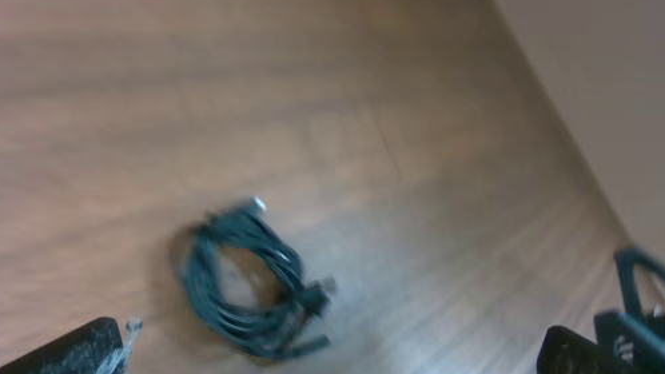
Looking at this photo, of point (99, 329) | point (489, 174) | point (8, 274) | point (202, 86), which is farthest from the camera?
point (489, 174)

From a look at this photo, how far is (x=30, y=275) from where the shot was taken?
250 millimetres

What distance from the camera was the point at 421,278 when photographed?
427mm

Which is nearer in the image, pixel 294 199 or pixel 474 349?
pixel 294 199

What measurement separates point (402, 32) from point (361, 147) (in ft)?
0.72

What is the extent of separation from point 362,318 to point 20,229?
25.5cm

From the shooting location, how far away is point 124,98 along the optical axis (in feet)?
1.06

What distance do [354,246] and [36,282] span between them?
240 mm

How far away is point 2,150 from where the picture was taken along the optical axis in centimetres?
26.6

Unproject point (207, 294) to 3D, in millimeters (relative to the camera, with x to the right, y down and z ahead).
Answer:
(-82, 71, 284)

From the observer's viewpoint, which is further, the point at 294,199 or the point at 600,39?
the point at 600,39

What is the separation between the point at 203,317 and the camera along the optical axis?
0.28 metres

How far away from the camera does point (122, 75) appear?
1.081ft

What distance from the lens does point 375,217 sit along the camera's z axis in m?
0.42

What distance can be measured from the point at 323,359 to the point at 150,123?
224 millimetres

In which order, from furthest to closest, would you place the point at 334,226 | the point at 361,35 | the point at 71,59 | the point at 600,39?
1. the point at 600,39
2. the point at 361,35
3. the point at 334,226
4. the point at 71,59

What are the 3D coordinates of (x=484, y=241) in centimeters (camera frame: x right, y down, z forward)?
(17.8, 6.4, 50.7)

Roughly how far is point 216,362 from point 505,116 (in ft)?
1.79

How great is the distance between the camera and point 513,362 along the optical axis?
18.03 inches

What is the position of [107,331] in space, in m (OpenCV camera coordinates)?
(-0.047, 0.030, 0.089)

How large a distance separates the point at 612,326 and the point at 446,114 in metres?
0.37

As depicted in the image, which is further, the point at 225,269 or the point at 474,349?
the point at 474,349

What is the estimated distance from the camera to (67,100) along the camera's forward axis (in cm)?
29.9
